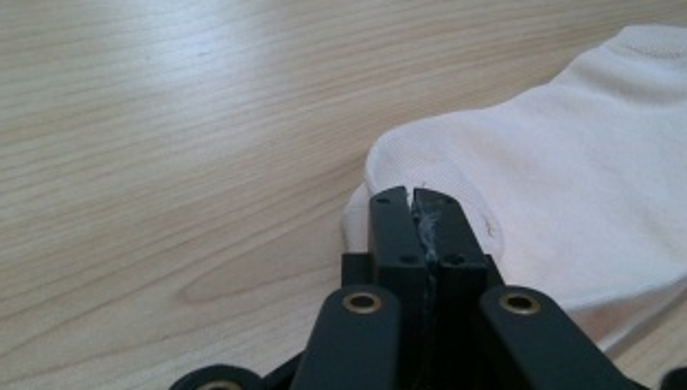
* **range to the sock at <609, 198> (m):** 0.149
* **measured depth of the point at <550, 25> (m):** 0.232
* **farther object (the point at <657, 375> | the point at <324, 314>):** point at <657, 375>
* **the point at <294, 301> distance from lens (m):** 0.126
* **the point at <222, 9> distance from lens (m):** 0.207
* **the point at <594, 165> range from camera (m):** 0.159
